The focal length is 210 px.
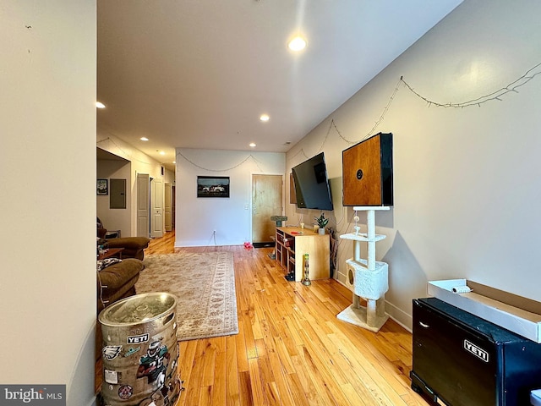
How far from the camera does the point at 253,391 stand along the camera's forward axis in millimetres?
1327

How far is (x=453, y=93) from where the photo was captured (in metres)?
1.58

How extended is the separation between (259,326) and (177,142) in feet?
14.5

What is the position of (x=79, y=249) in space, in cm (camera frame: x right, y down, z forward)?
(-96, 24, 107)

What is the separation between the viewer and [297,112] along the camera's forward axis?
10.9 ft

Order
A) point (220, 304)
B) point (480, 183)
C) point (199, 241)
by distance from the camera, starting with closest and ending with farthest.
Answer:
1. point (480, 183)
2. point (220, 304)
3. point (199, 241)

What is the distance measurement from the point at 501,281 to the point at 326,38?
7.01 ft

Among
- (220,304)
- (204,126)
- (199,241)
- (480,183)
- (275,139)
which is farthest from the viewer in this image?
(199,241)

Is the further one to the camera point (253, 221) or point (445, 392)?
point (253, 221)

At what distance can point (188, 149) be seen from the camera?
555 cm

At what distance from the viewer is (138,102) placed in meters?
2.91

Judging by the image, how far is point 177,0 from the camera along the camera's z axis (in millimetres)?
1431

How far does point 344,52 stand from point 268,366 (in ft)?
8.83

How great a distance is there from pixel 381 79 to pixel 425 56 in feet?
1.68

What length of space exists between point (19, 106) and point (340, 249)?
3.25m

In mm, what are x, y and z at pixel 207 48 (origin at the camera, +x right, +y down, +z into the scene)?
(-563, -1378, 1895)

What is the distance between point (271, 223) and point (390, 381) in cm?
480

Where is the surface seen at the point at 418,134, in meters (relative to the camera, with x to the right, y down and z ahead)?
(1.30, -0.59, 1.85)

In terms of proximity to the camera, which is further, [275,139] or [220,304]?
[275,139]

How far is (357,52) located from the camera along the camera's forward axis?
77.0 inches

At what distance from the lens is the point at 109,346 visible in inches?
41.3

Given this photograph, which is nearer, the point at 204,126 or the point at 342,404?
the point at 342,404

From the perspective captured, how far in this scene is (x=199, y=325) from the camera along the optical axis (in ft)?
6.67
